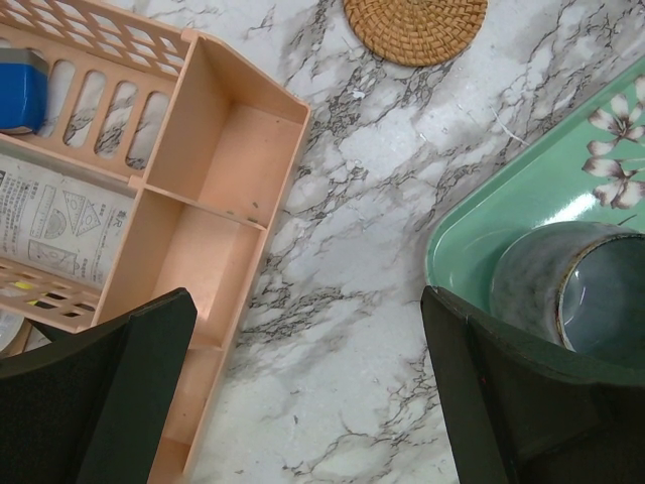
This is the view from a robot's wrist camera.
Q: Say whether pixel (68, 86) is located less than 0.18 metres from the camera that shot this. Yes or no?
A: No
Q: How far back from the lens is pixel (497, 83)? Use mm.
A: 293 millimetres from the camera.
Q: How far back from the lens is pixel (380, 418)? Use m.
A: The depth is 0.287 metres.
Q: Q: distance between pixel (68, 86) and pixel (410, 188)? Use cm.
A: Roughly 26.1 centimetres in a straight line.
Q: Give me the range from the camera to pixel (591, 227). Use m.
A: 0.220 metres from the camera.
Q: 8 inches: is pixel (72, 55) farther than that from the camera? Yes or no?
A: Yes
